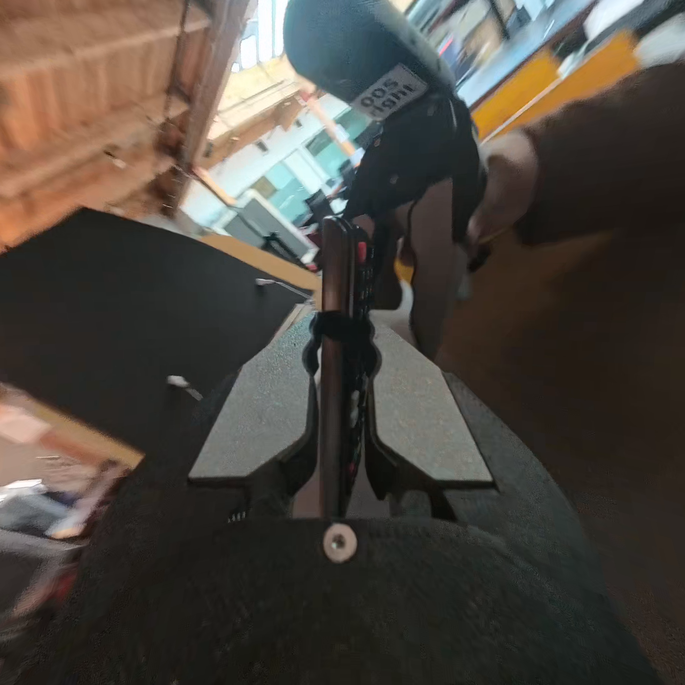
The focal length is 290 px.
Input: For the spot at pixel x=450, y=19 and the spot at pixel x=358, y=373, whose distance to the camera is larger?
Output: spot at pixel x=450, y=19
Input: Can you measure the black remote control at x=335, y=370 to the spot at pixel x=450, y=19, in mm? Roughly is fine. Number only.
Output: 2854
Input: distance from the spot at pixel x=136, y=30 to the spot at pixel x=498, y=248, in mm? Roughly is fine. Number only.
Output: 4567
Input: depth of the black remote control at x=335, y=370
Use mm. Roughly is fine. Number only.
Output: 128
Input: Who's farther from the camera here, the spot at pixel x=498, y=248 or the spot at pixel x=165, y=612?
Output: spot at pixel x=498, y=248
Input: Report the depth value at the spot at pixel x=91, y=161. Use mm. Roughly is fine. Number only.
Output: 4089
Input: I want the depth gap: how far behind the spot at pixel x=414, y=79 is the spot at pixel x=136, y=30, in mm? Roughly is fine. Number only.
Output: 2743
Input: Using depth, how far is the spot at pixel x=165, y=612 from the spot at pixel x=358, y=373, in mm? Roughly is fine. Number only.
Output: 100
